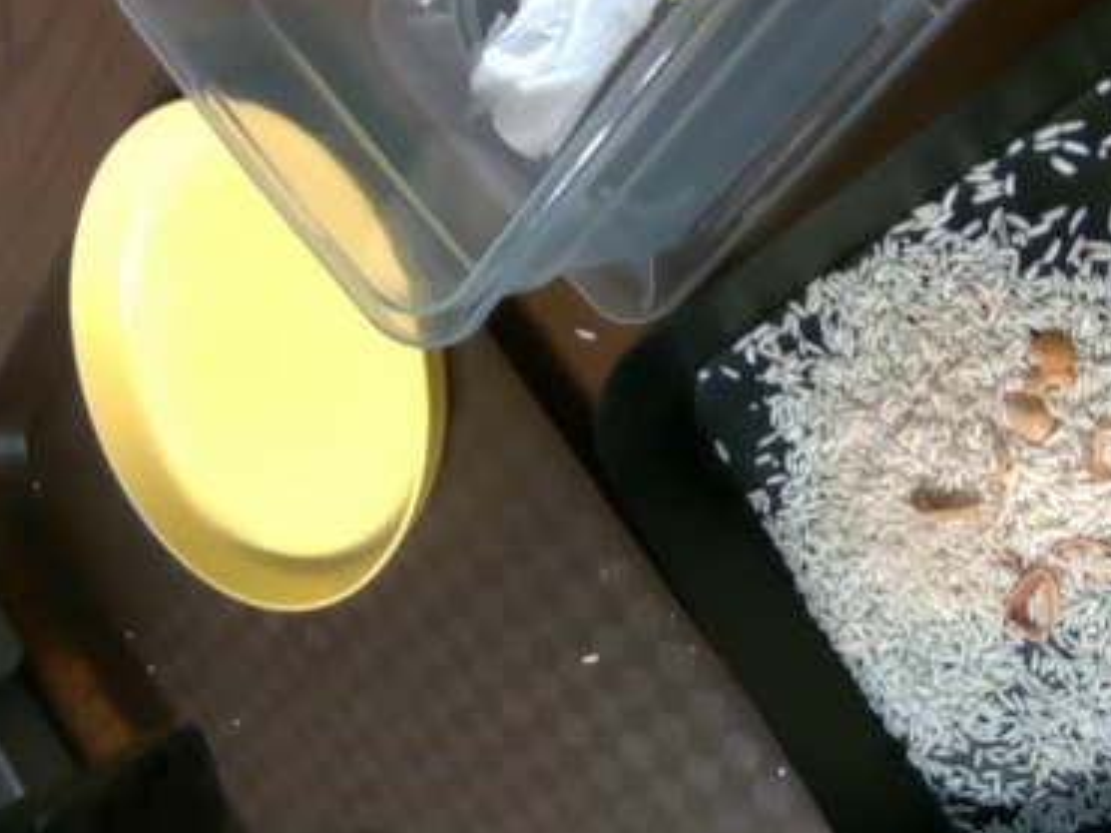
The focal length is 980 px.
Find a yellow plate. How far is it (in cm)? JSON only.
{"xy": [265, 412], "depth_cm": 37.3}
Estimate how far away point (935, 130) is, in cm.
22.9
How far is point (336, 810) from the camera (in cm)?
41.4
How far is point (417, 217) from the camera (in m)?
0.231
